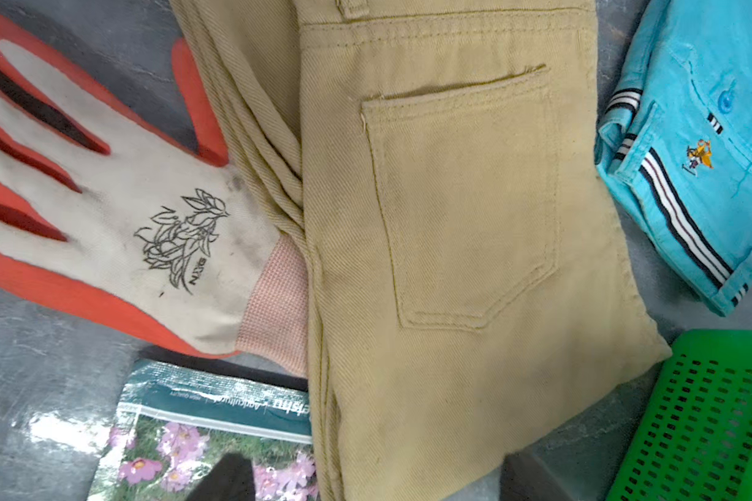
**How far would the fingers have to move in a straight line to touch the khaki pants at (446,196)? Don't guess: give 'N/A' if it isn't shown.**
Approximately 15.1 cm.

**Are my finger tips less than 20 cm off from the glove at (83,183)? True or false? Don't guess: give 'N/A' if it isn't shown.**
True.

**Locate the basket with one point. Don't guess: give 'N/A' if it isn't shown.**
(700,436)

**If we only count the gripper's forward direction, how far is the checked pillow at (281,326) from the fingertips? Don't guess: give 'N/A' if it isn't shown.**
N/A

